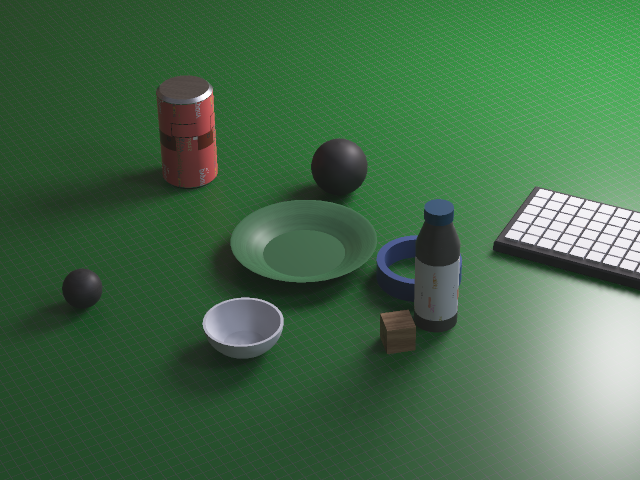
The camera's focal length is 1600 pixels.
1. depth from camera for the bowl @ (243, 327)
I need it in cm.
Maybe 168cm.
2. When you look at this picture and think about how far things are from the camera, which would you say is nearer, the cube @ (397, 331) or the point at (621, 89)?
It looks like the cube @ (397, 331) is nearer.
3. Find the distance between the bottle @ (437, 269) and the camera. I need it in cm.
I'd estimate 163cm.
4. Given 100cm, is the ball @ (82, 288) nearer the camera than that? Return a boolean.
false
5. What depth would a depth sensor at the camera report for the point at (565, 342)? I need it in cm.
Around 166cm.
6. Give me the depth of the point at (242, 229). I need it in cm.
Looks like 181cm.
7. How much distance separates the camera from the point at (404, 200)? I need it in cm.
That's 189cm.
